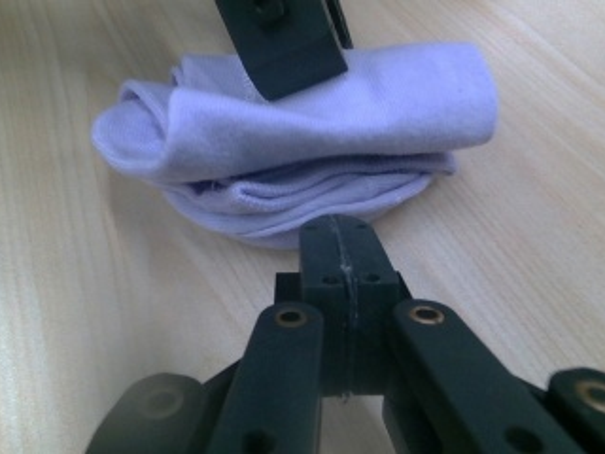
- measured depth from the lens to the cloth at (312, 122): 4.1 inches
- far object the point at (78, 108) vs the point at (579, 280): the point at (78, 108)
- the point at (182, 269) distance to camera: 4.6 inches
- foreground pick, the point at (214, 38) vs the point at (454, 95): the point at (454, 95)
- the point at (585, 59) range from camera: 6.0 inches
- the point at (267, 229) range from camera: 4.4 inches
